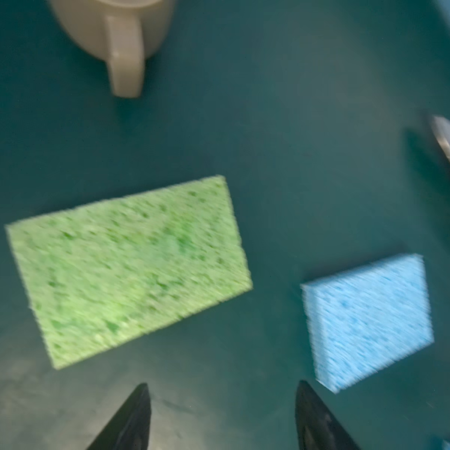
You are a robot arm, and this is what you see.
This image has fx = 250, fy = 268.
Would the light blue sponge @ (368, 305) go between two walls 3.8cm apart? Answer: No
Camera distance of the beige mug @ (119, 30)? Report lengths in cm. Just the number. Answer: 11.2
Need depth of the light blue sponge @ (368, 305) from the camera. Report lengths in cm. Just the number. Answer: 20.0
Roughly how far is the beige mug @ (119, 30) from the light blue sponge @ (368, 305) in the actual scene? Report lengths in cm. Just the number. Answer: 22.7
